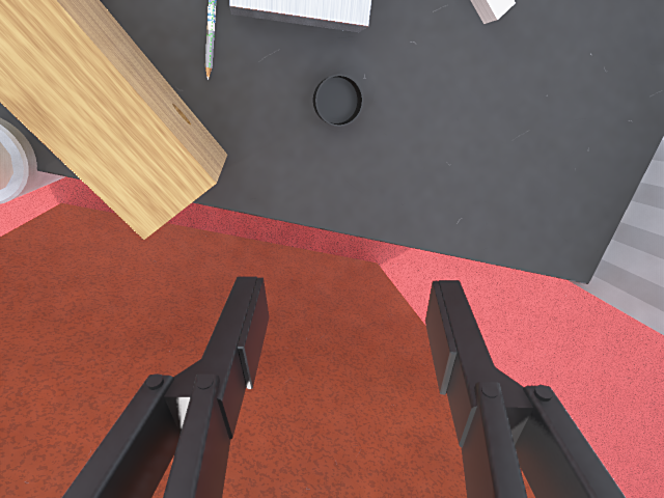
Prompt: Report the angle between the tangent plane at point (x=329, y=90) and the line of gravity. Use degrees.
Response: 90°

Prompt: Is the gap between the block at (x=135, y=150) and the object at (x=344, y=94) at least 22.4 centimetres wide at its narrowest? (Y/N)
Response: N

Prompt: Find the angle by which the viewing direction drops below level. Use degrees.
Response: 67°

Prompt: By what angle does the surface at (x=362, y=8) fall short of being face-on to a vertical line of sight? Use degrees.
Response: 0°

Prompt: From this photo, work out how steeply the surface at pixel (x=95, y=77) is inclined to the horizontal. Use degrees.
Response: 0°

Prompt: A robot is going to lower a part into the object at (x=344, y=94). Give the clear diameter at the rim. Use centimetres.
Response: 4.9 centimetres

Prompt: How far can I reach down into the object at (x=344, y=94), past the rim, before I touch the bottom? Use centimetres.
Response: 1.8 centimetres

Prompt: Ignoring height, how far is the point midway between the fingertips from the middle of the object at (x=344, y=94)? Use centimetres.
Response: 9.6 centimetres

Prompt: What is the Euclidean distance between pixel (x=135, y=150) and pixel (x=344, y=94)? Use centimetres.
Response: 24.5 centimetres

